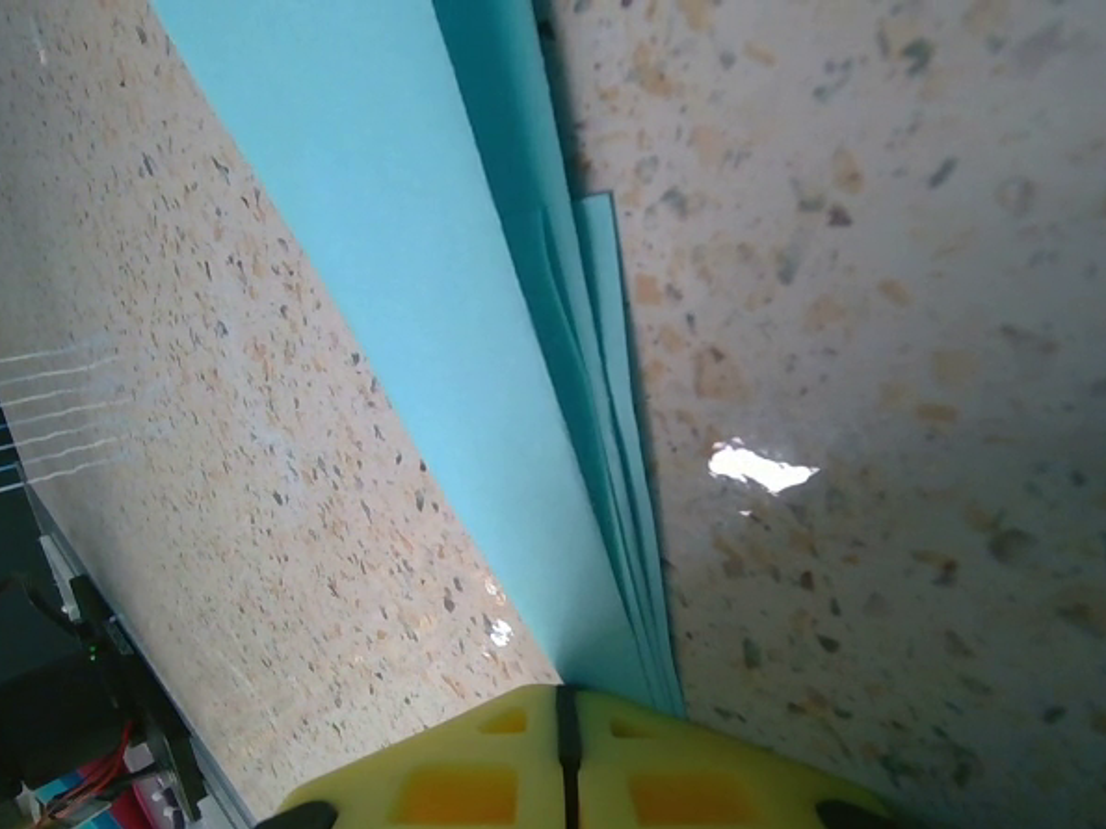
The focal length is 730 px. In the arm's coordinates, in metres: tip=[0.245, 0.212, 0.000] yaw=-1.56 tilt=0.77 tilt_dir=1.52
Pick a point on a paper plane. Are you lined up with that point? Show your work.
Paper plane: pixel (454, 316)
Where the gripper would land, going straight down: (584, 717)
Error right in the picture ≈ -0.014 m
Error up in the picture ≈ 0.051 m
Picture right, in the arm's axes = (cos(yaw), sin(yaw)) = (cos(-1.56), sin(-1.56)) = (0.011, -1.000)
Picture up, in the arm's axes = (-sin(yaw), cos(yaw)) = (1.000, 0.011)
Move = error right × picture right + error up × picture up = -0.014 × (0.011, -1.000) + 0.051 × (1.000, 0.011) = (0.051, 0.015) m
Target = tip + move = (0.245, 0.212) + (0.051, 0.015) = (0.296, 0.227) m
Length of the move = √(0.051² + 0.015²) = 0.053 m
Lined up (within 0.02 m)? 0.053 ≥ 0.02, so no
